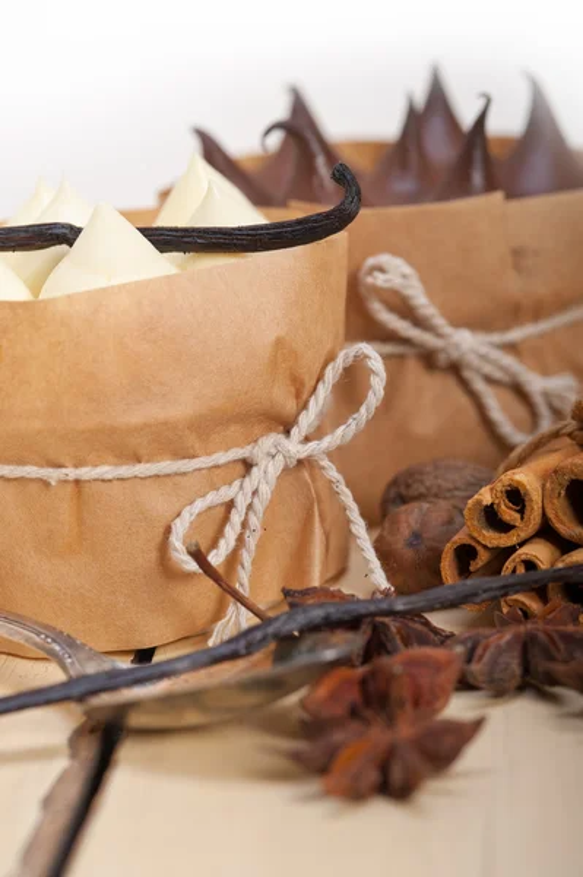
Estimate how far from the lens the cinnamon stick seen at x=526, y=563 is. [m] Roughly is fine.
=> Roughly 0.31 m.
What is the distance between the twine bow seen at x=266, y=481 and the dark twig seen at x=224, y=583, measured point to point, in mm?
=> Roughly 30 mm.
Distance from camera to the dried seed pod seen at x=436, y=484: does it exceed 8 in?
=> Yes.
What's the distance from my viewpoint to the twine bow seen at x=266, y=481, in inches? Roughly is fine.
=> Roughly 12 in.
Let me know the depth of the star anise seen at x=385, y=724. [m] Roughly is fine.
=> Roughly 0.26 m.
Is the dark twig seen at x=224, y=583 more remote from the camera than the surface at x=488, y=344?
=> No.
